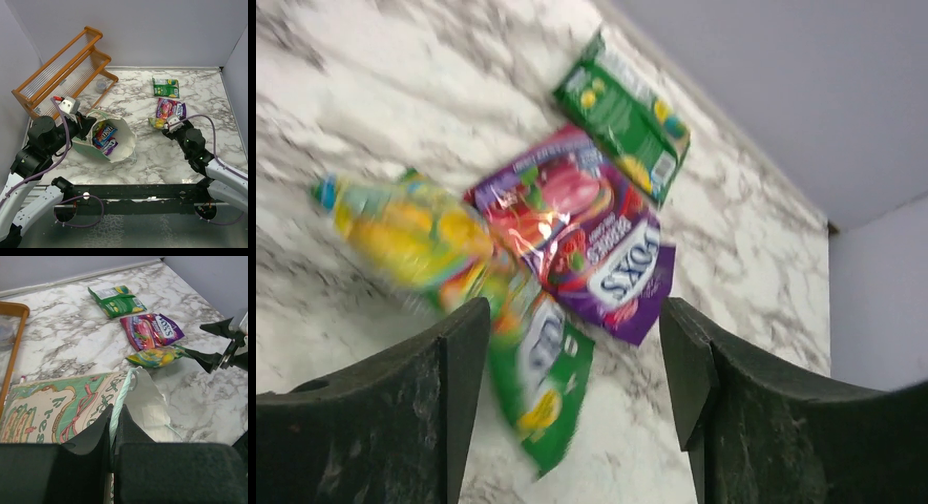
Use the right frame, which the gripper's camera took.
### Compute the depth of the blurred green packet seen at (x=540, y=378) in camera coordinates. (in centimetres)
22.9 cm

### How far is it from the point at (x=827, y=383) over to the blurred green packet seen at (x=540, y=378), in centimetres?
17.8 cm

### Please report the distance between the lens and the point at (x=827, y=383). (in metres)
0.072 m

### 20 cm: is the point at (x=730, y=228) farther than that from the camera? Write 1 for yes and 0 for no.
1

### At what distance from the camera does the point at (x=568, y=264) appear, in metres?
0.288 m

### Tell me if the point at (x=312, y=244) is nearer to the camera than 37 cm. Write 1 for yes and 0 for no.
1

